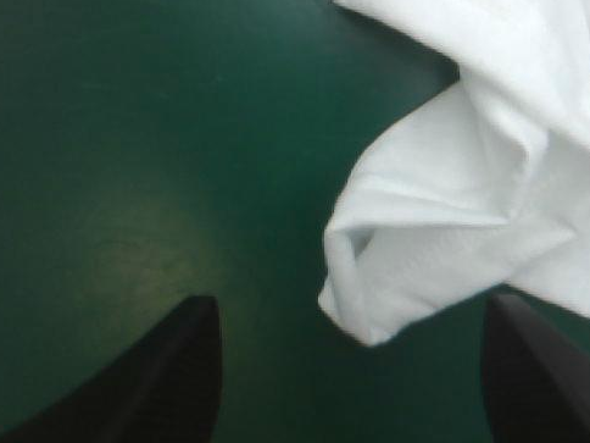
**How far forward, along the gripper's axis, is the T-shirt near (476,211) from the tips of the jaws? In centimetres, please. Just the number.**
4.0

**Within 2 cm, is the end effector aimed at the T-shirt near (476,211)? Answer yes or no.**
No

